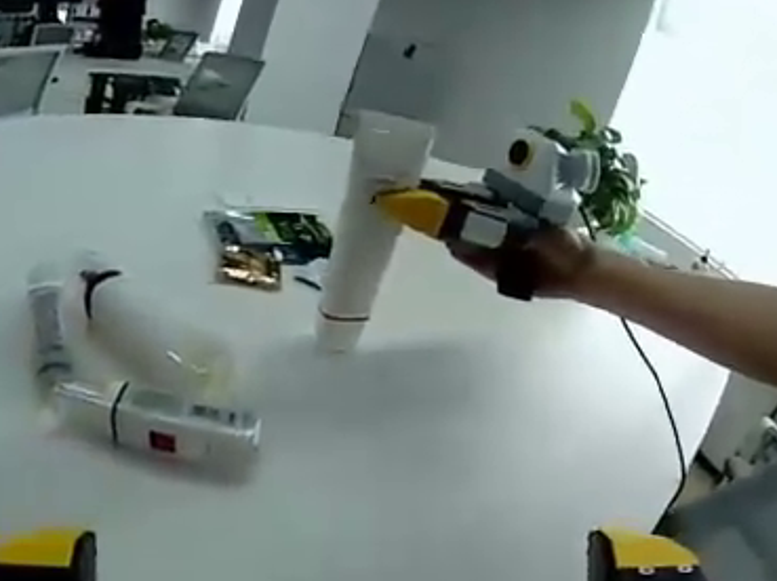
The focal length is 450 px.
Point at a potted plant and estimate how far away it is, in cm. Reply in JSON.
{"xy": [613, 201], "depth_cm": 92.4}
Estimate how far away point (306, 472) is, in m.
0.254
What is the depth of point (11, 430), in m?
0.202
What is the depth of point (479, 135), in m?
2.766
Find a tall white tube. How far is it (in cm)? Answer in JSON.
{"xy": [392, 146], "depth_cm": 27.4}
